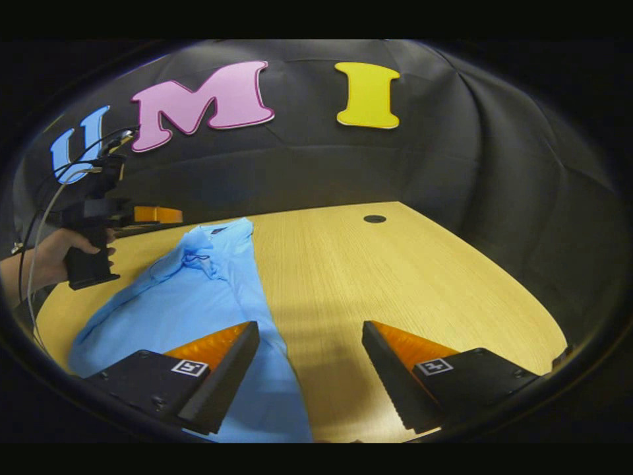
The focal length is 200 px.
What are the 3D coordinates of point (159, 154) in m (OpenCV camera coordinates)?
(-0.411, -0.269, 0.345)

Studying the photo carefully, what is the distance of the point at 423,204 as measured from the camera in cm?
61.7

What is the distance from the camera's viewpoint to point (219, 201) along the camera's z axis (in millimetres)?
526

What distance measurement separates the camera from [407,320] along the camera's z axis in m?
0.201

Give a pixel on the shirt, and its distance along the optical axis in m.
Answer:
(189,303), 0.244 m

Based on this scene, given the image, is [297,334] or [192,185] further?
[192,185]

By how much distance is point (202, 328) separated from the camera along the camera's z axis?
0.201m

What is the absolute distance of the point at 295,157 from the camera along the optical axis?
1.578 ft

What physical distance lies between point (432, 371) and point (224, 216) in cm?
63.2

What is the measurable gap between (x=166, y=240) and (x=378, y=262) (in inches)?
22.81

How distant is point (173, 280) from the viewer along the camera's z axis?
298 mm

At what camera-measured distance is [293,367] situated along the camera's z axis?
15.8 centimetres

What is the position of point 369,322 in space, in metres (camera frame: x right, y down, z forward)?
(0.043, 0.075, 0.139)

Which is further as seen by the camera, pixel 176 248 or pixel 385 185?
pixel 385 185

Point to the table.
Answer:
(413, 276)

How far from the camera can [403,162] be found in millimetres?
525

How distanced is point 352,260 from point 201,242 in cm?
32.2

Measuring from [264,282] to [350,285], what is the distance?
0.432 ft

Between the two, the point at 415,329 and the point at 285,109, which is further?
the point at 285,109
